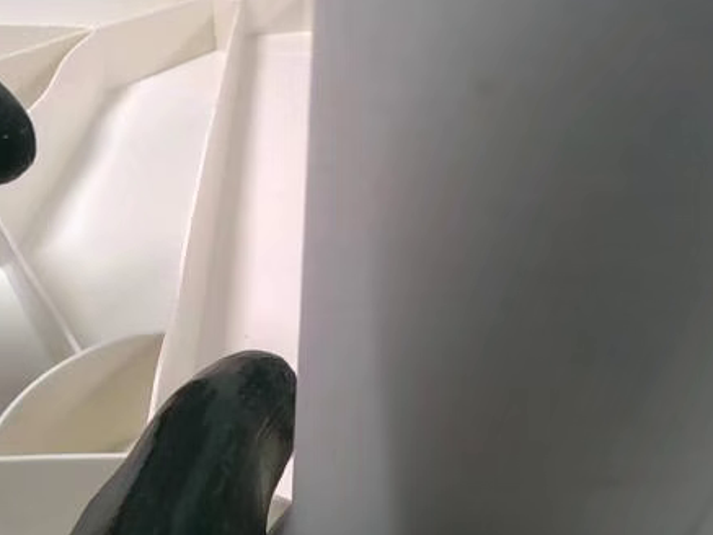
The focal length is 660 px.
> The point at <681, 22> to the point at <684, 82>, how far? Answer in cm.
0.5 cm.
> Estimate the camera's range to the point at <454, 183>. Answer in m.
0.065 m.
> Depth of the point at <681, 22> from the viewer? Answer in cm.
4.9 cm.
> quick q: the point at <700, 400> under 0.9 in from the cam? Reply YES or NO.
NO.
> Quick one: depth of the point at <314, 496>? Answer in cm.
6.5 cm.
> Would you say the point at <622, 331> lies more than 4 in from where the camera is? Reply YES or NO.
NO.
